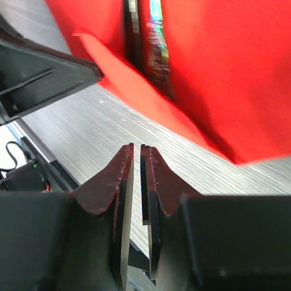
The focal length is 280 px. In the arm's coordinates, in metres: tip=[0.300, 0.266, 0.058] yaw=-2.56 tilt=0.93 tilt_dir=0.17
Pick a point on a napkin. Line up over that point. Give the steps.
Napkin: pixel (250, 46)
Spot straight below the gripper: (183, 129)
Offset right in the picture ≈ 0.028 m
Offset up in the picture ≈ 0.056 m
Picture right, in the arm's axes = (cos(yaw), sin(yaw)) = (cos(-2.56), sin(-2.56)) = (-0.836, -0.549)
Picture up, in the arm's axes = (-sin(yaw), cos(yaw)) = (0.549, -0.836)
Move = offset right × picture right + offset up × picture up = 0.028 × (-0.836, -0.549) + 0.056 × (0.549, -0.836) = (0.007, -0.062) m
New position = tip + move = (0.300, 0.266) + (0.007, -0.062) = (0.307, 0.204) m
Length of the move = √(0.007² + (-0.062)²) = 0.062 m
Lined up before the move (within 0.02 m)? 0.062 ≥ 0.02, so no
